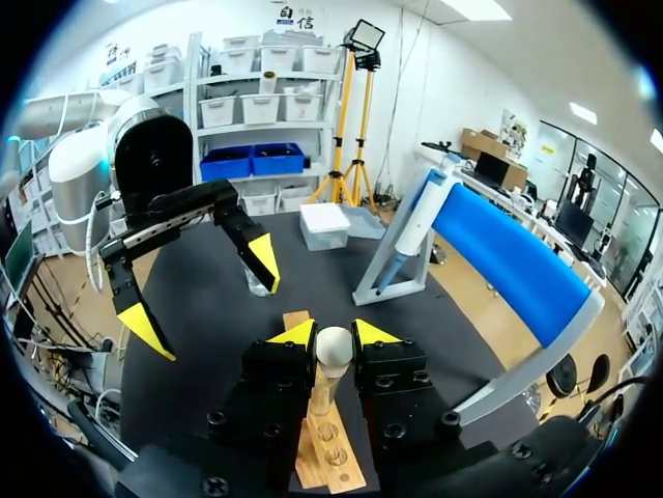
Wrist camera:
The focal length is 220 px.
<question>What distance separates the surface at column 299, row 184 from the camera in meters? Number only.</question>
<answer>2.19</answer>
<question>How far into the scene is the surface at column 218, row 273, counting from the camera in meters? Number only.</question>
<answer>0.44</answer>
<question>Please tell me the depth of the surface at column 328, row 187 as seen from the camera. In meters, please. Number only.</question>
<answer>2.10</answer>
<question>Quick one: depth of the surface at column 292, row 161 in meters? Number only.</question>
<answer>1.62</answer>
